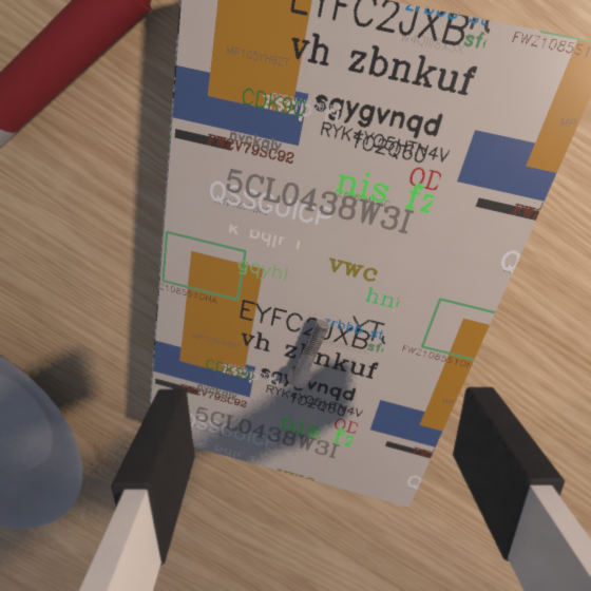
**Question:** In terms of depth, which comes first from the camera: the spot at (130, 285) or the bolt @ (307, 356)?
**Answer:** the bolt @ (307, 356)

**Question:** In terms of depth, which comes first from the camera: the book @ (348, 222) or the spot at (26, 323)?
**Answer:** the book @ (348, 222)

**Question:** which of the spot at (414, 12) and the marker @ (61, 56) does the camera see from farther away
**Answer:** the marker @ (61, 56)

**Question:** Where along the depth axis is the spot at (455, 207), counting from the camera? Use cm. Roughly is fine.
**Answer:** 14 cm

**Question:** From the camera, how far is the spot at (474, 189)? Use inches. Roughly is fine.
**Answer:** 5 in

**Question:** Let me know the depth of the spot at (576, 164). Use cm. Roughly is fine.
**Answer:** 16 cm

